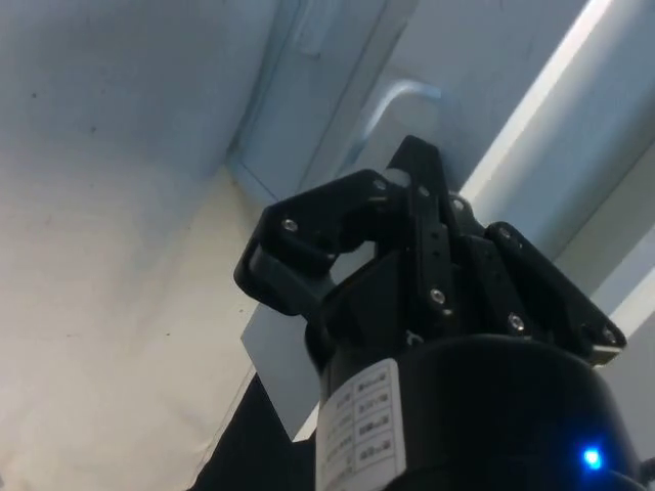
Tell me how far into the scene the spot at pixel <5, 87> sits, measured from the camera. Give it in millimetres. No need to be exact.

400 millimetres

Check: the spot at pixel <36, 135> nearer than 300 millimetres to camera?

Nope

I want to know how far the spot at pixel <71, 412> is from the camera. Give it in millimetres. No need to be exact.

704 millimetres

If I'm looking through this camera, how far away is the spot at pixel <161, 223> (millimetres)? No need to be exact.

578 millimetres

What's the distance from my viewpoint to the spot at pixel <172, 186> (millimetres)? No need to be exact.

555 millimetres

